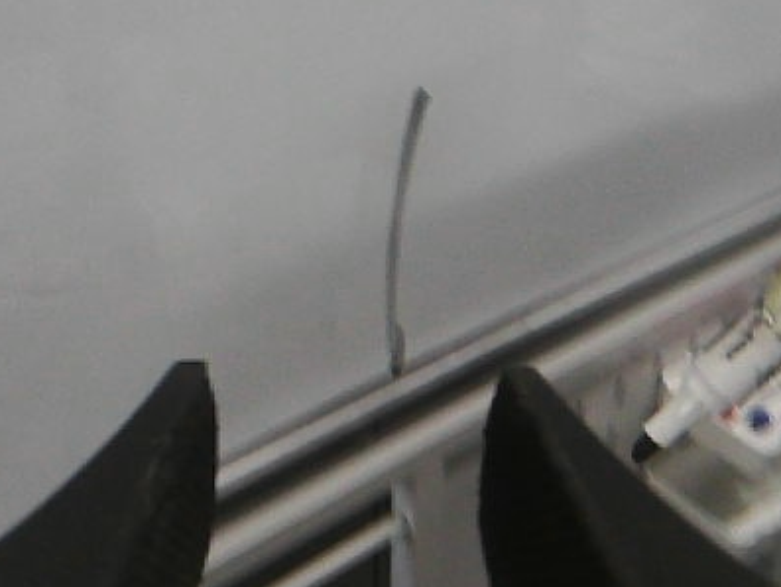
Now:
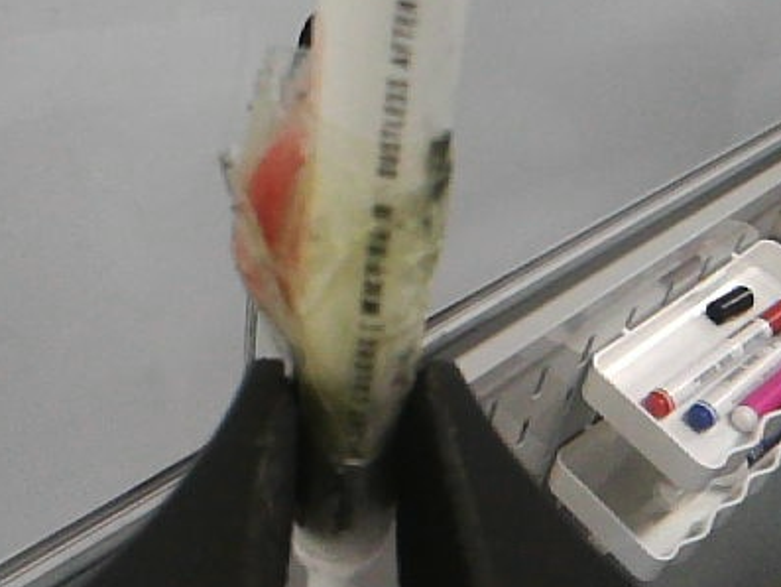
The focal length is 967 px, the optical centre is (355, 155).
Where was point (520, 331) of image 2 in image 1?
[591, 333]
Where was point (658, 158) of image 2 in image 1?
[685, 194]
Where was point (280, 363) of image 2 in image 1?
on the gripper
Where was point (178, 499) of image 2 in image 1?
on the gripper
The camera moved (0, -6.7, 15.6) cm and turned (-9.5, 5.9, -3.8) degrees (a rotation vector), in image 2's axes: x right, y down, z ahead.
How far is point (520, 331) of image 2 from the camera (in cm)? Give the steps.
Same point in image 1: (591, 333)
Lens distortion: small
Without the rotation = (591, 333) rotated by (9.5, -5.9, 3.8) degrees = (478, 180)
Shift in y = 180 - 331 = -151 px
Pixels from centre = 180 - 155 = 25 px
Depth = (focal length * move down - pixels from centre * move ahead) / shift = (967 * (-6.7) - 25 * 15.6) / (-151) = (-6478.9 - 390) / (-151) = -6868.9 / (-151) = 45.5 cm
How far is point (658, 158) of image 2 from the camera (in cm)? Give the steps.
Same point in image 1: (685, 194)
Lens distortion: small
Without the rotation = (685, 194) rotated by (9.5, -5.9, 3.8) degrees = (581, 52)
Shift in y = 52 - 158 = -106 px
Pixels from centre = 52 - 155 = -103 px
Depth = (focal length * move down - pixels from centre * move ahead) / shift = (967 * (-6.7) - (-103) * 15.6) / (-106) = (-6478.9 - (-1606.8)) / (-106) = -4872.1 / (-106) = 46.0 cm
